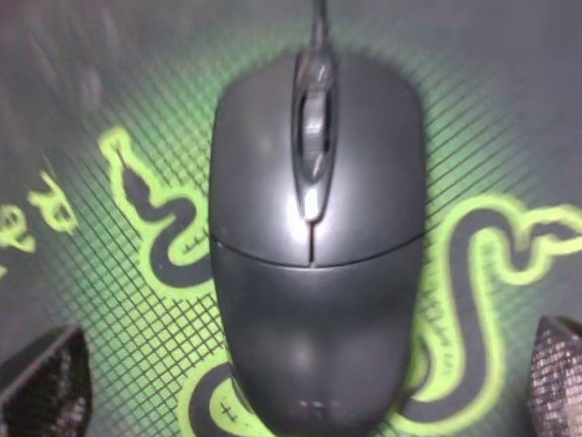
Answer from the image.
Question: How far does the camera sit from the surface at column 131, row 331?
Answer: Approximately 18.4 cm.

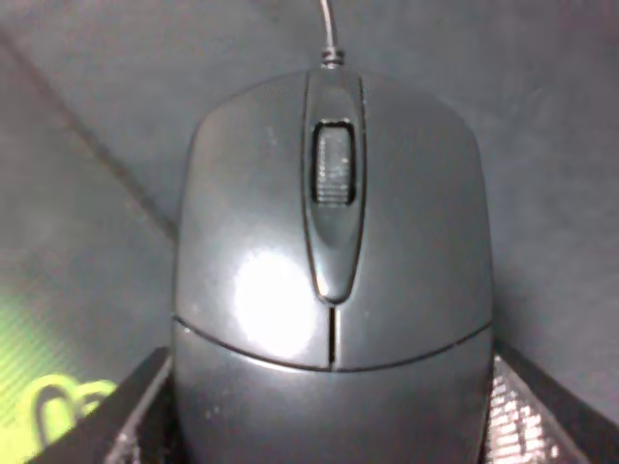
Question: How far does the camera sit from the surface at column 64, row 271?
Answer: Approximately 24.0 cm.

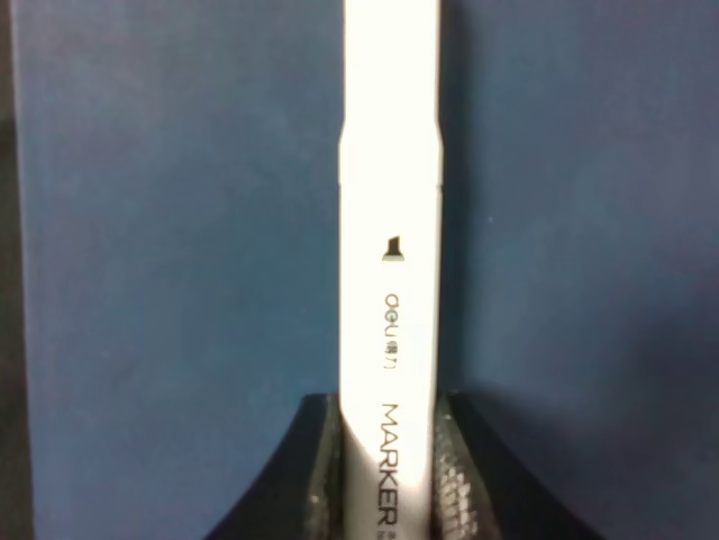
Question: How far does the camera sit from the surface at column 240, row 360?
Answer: Approximately 13.3 cm.

